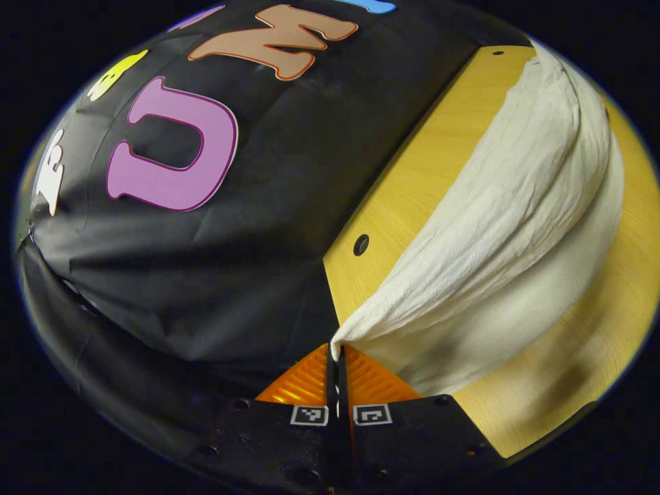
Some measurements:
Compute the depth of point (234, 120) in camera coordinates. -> 0.327m.
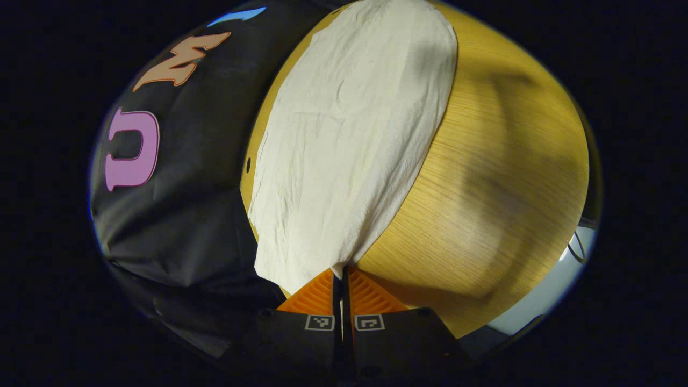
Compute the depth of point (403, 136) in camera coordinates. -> 0.093m.
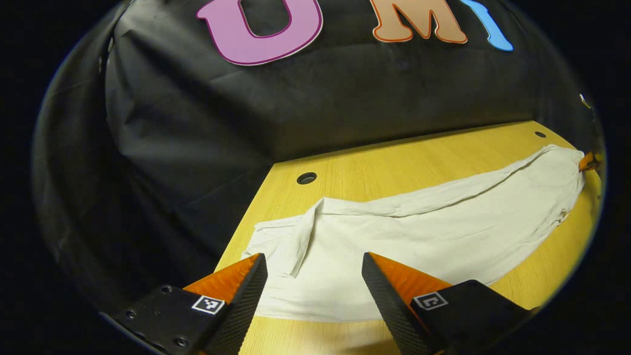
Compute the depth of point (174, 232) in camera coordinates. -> 0.536m.
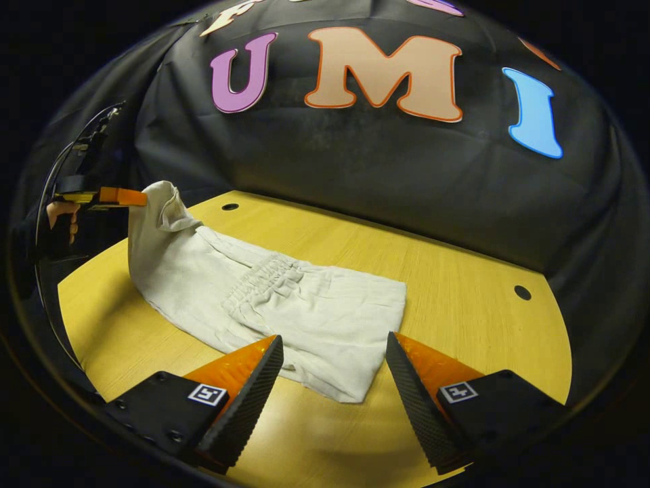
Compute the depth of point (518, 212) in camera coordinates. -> 0.334m.
